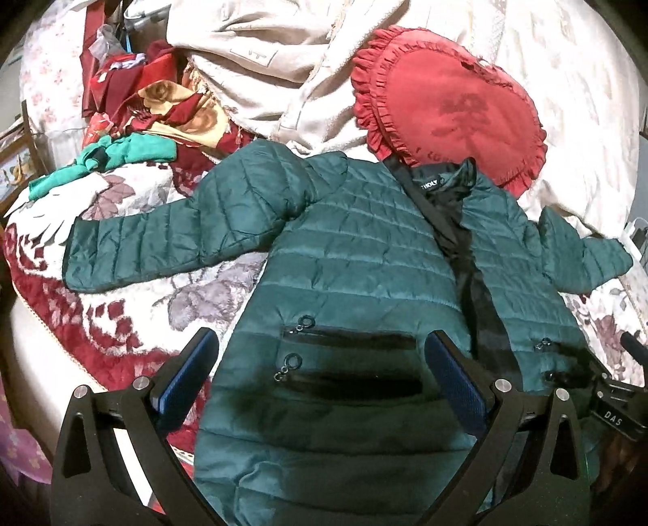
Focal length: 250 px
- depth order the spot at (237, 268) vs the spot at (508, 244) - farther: The spot at (508, 244)
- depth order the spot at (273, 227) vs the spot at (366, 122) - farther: The spot at (366, 122)
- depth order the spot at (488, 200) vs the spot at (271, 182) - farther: The spot at (488, 200)
